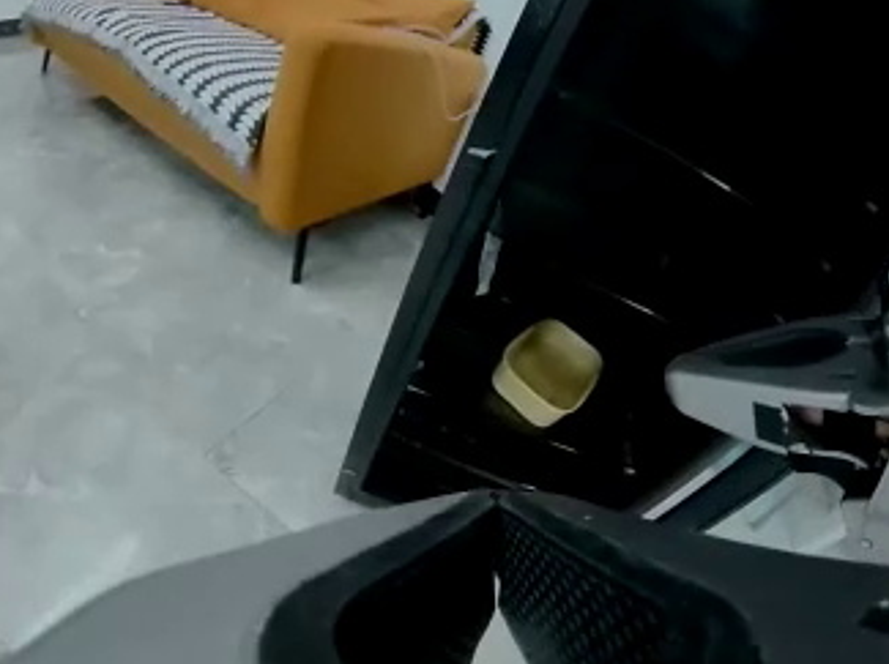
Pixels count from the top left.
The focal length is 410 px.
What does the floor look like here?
Pale grey with a mottled finish
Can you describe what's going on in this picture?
A gripper's dark jaws point toward an open black compartment with a small yellowish container inside, and another grey mechanical part reaches in from the right. In the background, an orange sofa with a black and white patterned cover stands on a grey floor.
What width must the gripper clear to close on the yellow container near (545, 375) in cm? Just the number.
12.0
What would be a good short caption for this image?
Gripper facing a container in a black compartment
